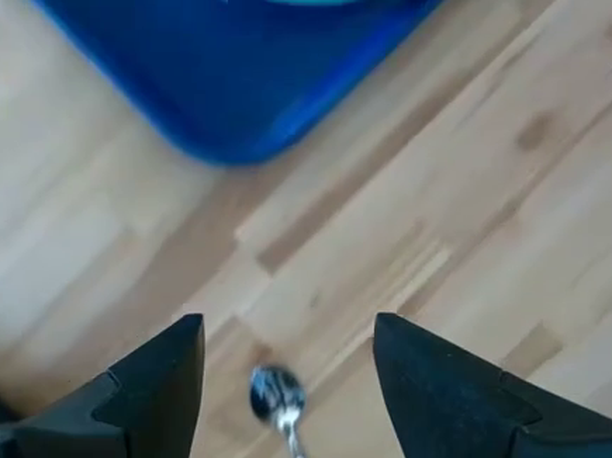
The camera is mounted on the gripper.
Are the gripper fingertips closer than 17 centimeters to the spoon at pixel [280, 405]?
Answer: No.
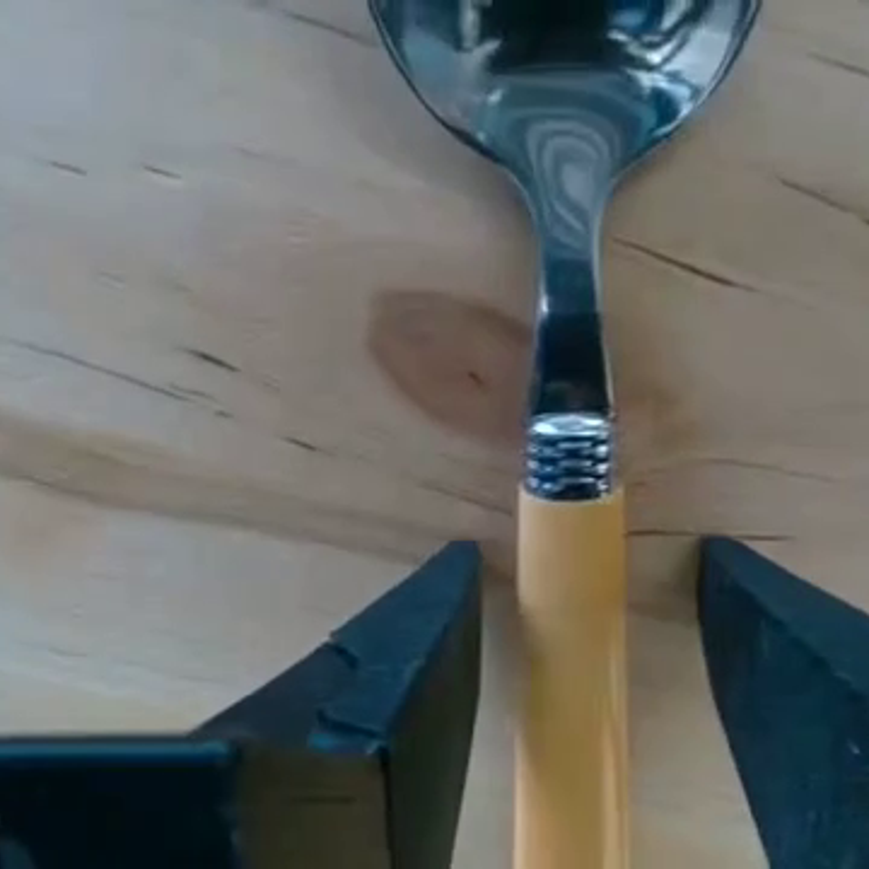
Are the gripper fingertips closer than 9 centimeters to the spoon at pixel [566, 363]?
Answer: Yes.
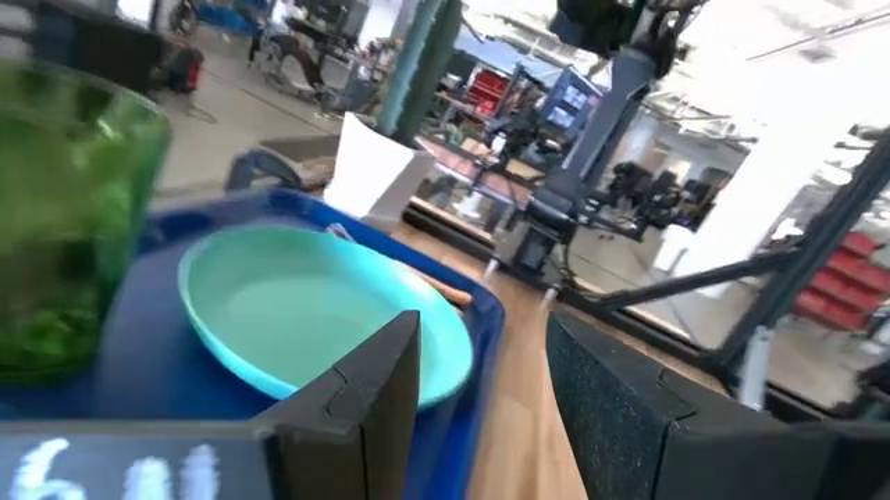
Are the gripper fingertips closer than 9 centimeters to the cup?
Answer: No.
